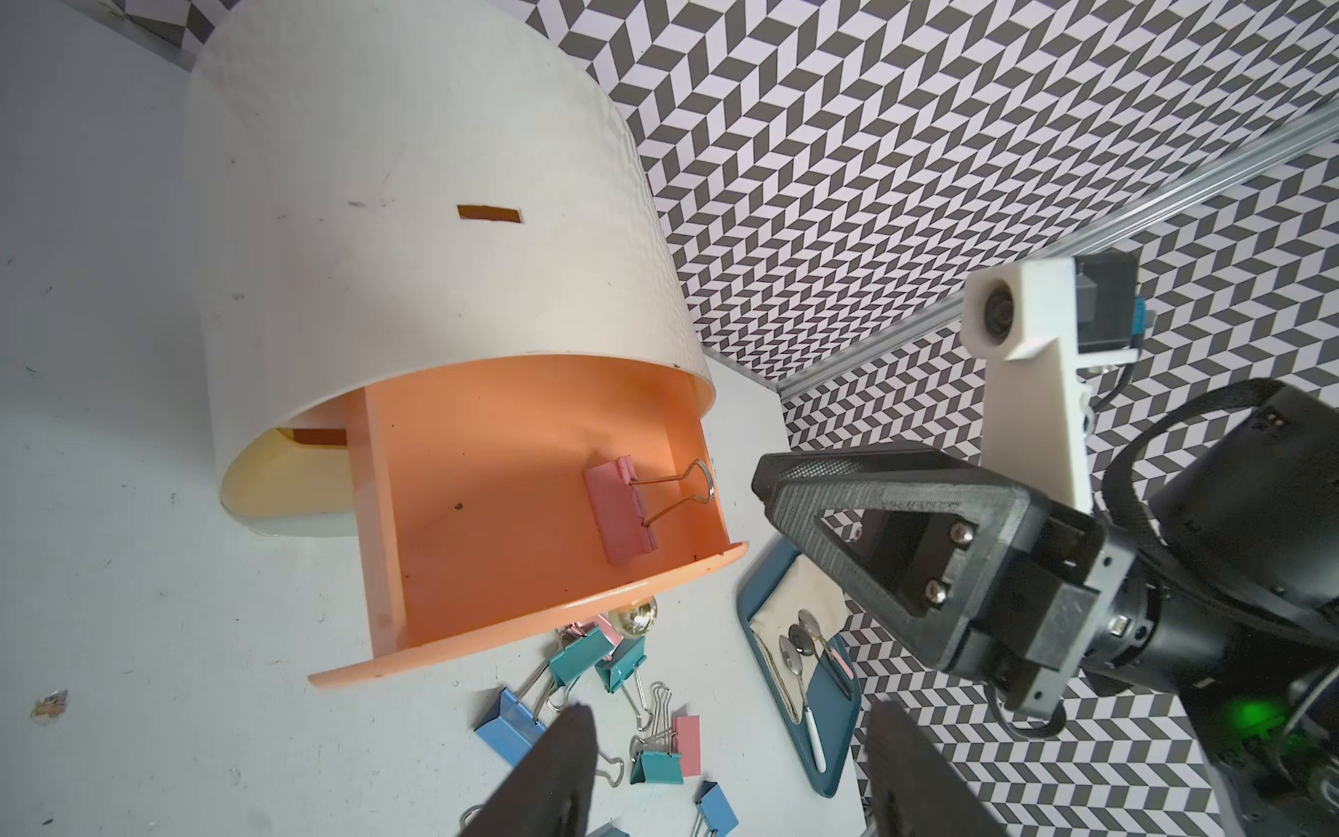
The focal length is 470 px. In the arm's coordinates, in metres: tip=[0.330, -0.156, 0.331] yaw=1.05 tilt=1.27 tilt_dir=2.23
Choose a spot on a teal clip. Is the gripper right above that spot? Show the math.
Teal clip: at (616, 669)
Spot straight below the gripper: (260, 766)
Offset right in the image ~ 0.232 m
Offset up in the image ~ 0.078 m
Image right, in the arm's axes = (cos(yaw), sin(yaw)) = (cos(1.05), sin(1.05)) = (0.498, 0.867)
Image up, in the arm's axes = (-sin(yaw), cos(yaw)) = (-0.867, 0.498)
Move = offset right * image right + offset up * image up = 0.232 * (0.498, 0.867) + 0.078 * (-0.867, 0.498) = (0.048, 0.240) m
Target = tip + move = (0.330, -0.156) + (0.048, 0.240) = (0.378, 0.084) m
Distance to move = sqrt(0.048**2 + 0.240**2) = 0.245 m
Lined up (within 0.02 m)? 0.245 >= 0.02, so no
